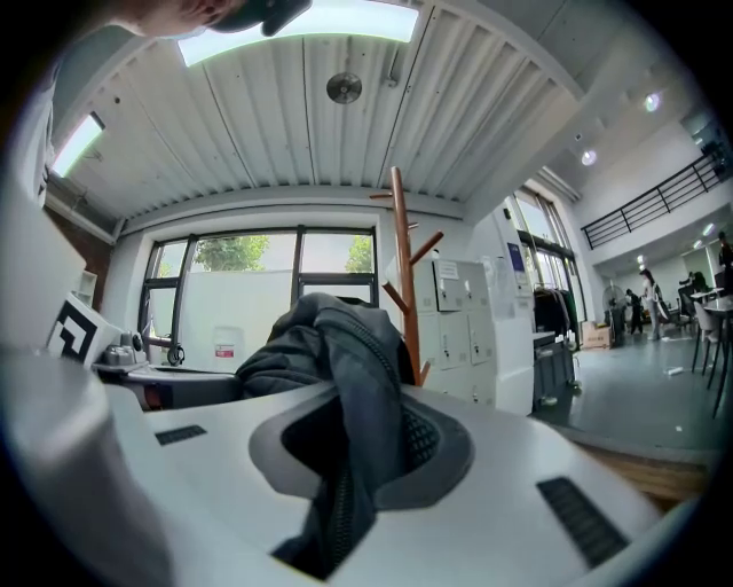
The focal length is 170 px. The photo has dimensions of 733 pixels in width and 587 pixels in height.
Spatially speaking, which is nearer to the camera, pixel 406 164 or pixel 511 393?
pixel 511 393

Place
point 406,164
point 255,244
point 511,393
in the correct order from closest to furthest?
point 511,393
point 406,164
point 255,244

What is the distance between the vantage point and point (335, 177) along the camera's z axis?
66.54 inches

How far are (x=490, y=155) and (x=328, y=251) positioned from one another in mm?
2169

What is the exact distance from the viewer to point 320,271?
2002mm

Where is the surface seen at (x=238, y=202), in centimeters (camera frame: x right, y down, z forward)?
(-150.2, -105.7, 158.7)

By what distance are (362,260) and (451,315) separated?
1247 millimetres

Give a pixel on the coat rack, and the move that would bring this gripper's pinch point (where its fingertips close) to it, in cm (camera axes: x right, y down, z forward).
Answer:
(404,255), offset (8.8, -13.9, 27.1)

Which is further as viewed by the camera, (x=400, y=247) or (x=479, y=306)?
(x=479, y=306)

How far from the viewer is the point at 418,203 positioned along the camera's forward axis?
196.4 centimetres

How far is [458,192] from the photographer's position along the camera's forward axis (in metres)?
1.911

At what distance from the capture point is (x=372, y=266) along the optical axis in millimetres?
2108

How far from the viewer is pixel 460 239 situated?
2088 mm

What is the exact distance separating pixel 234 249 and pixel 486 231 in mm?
3524

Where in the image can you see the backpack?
(344, 390)

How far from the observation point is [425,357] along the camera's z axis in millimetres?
1217

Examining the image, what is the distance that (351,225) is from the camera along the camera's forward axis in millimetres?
2115

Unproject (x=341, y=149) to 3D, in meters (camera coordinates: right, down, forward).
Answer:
(-0.257, -1.388, 1.374)

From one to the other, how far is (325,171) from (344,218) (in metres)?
0.572
